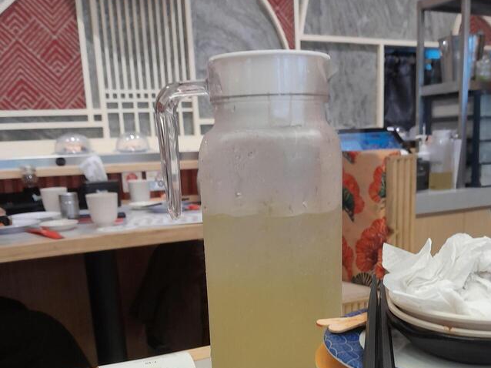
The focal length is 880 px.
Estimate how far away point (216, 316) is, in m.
0.601
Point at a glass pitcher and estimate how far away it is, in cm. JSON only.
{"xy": [266, 213], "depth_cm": 57.2}
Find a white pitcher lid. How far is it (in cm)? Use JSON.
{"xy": [268, 73], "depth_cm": 55.3}
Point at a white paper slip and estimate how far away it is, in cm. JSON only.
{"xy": [146, 367], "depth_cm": 75.4}
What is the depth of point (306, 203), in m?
0.578
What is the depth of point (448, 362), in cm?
51.8
